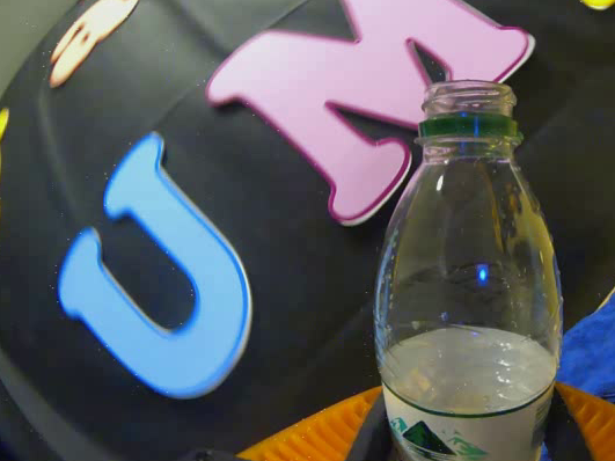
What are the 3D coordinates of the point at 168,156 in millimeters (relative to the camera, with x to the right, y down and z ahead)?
(-190, -101, 457)

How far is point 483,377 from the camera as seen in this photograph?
8.5cm

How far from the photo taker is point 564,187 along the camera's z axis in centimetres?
35.0

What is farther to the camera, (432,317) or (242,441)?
(242,441)

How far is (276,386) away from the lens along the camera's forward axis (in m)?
0.425

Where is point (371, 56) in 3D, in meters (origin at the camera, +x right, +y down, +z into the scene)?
(0.059, -0.230, 0.388)

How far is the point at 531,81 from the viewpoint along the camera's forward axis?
354 millimetres

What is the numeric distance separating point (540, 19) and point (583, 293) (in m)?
0.426

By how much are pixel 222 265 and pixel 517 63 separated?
0.440m

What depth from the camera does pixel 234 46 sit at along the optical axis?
44.5 cm

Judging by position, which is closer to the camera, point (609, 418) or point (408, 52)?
point (609, 418)

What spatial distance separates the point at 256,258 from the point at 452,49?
35.7 cm

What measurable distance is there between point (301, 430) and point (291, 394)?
1.148 feet

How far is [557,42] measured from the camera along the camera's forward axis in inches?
13.50

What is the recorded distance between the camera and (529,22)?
0.350 metres

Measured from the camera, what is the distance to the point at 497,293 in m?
0.083

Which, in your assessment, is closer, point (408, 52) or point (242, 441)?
point (408, 52)
